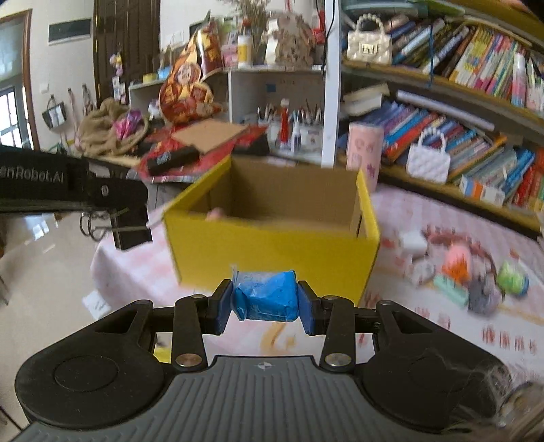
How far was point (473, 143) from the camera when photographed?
512mm

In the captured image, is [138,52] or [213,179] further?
[138,52]

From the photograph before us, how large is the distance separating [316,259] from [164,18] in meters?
1.728

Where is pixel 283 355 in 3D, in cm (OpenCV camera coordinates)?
(2.2, 14.3, 25.4)

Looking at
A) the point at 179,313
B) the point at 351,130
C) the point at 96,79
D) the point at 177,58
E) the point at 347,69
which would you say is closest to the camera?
the point at 179,313

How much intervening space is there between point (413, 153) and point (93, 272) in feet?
2.773

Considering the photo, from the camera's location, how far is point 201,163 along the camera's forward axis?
2.291 ft

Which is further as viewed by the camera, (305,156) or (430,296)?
(305,156)

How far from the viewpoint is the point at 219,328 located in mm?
91

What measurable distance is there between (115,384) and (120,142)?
113.2cm

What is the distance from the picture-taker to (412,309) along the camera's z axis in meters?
0.295

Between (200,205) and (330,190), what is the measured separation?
226 mm

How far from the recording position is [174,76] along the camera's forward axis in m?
0.842

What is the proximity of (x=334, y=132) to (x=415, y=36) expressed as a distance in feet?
1.306

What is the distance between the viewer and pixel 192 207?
0.341m

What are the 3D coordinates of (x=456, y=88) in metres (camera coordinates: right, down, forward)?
(0.506, -0.361, 0.445)

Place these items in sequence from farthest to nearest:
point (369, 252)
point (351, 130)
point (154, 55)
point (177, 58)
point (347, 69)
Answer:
point (154, 55) > point (177, 58) > point (347, 69) > point (351, 130) > point (369, 252)

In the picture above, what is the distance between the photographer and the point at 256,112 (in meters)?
1.011

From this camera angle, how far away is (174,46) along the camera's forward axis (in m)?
1.162

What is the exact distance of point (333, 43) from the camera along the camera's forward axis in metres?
0.537

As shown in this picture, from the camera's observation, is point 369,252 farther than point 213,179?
No

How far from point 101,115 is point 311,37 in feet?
3.367

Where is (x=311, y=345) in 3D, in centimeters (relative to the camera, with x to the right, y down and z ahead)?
(5.5, 13.6, 26.4)
